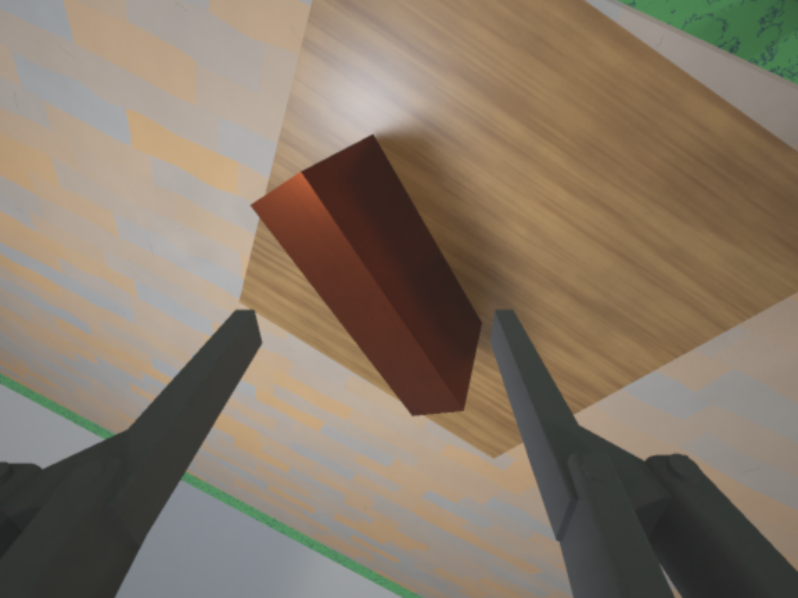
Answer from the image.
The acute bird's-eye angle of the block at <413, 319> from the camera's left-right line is 57 degrees.
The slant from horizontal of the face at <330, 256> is 0 degrees.
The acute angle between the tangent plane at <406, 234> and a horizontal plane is 90 degrees.
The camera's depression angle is 47 degrees.
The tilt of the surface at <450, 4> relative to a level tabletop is 0 degrees.
